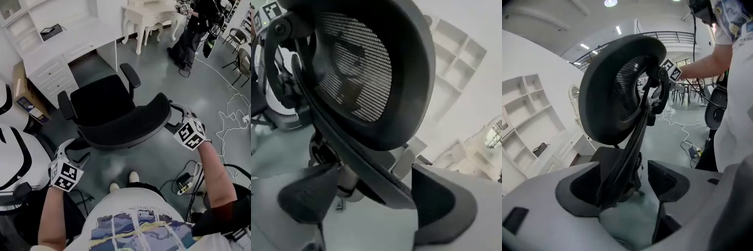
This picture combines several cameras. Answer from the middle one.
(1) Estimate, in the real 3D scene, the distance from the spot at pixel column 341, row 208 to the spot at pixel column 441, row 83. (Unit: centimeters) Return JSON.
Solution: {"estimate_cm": 170.8}
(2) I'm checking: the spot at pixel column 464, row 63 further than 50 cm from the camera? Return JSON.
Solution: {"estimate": true}
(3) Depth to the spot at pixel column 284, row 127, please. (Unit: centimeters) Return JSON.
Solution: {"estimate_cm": 89.3}
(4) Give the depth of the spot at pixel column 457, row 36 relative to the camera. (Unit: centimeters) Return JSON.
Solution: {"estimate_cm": 89.4}
